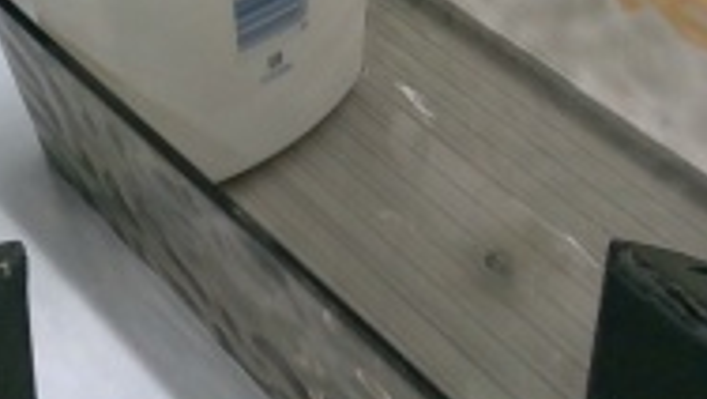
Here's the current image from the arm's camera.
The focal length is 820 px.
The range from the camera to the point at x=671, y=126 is 27cm.
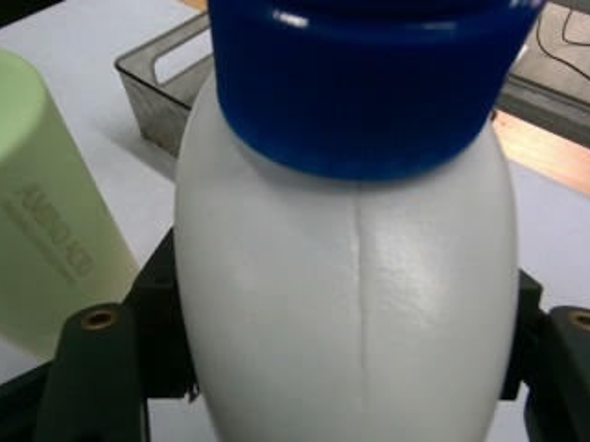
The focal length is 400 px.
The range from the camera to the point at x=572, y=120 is 141cm.
